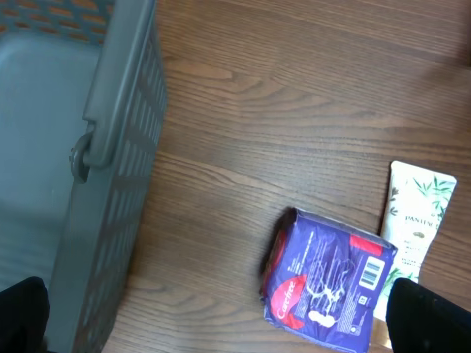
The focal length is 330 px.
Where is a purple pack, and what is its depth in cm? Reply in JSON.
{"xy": [332, 259], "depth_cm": 34.7}
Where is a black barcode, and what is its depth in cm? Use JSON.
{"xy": [374, 266], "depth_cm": 34.8}
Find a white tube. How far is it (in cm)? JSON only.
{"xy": [421, 188], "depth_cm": 38.3}
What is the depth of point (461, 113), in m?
0.403
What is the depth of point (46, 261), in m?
0.412
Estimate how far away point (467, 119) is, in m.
0.402
